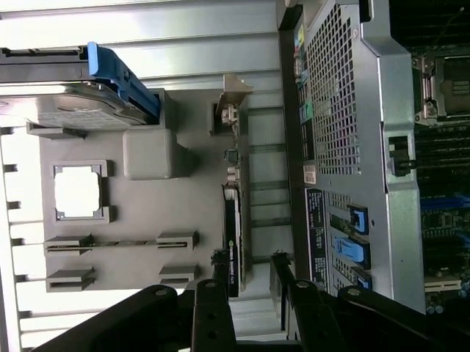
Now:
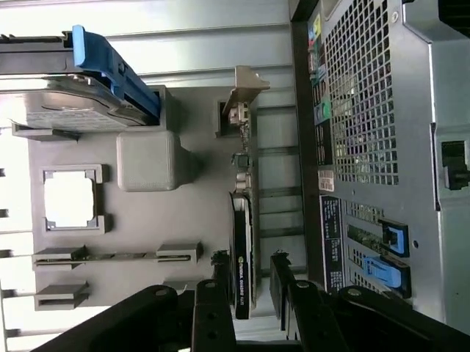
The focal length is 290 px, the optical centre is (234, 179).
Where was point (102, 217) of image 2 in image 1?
[107, 208]
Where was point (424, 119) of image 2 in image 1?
[375, 118]
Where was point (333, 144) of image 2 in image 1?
[315, 140]
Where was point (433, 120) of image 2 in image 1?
[382, 119]
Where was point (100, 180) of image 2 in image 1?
[105, 174]
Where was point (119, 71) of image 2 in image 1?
[124, 78]
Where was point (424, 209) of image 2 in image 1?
[377, 193]
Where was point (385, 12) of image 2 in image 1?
[349, 28]
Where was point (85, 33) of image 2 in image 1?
[98, 48]
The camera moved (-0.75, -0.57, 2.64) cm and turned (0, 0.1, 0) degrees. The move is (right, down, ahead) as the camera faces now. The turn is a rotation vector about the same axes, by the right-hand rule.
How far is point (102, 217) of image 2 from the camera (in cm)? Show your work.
Match in image 1: (107, 208)
Lens distortion: small
Corrected for the turn = (107, 208) rotated by (0, -0.1, 0) degrees = (106, 208)
Disparity in y = 208 - 217 = -9 px, too small to triangulate
Depth by eye ≈ 26.4 cm
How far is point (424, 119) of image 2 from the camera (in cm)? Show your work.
Match in image 1: (375, 118)
Lens distortion: small
Corrected for the turn = (375, 118) rotated by (0, -0.1, 0) degrees = (374, 118)
Disparity in x = 374 - 424 = -50 px
Pixels from centre = 374 - 234 = 140 px
Depth = (focal length * move right - pixels from centre * move ahead) / disparity = (290 * (-0.75) - 140 * 2.64) / (-50) = (-217.5 - 369.6) / (-50) = -587.1 / (-50) = 11.7 cm
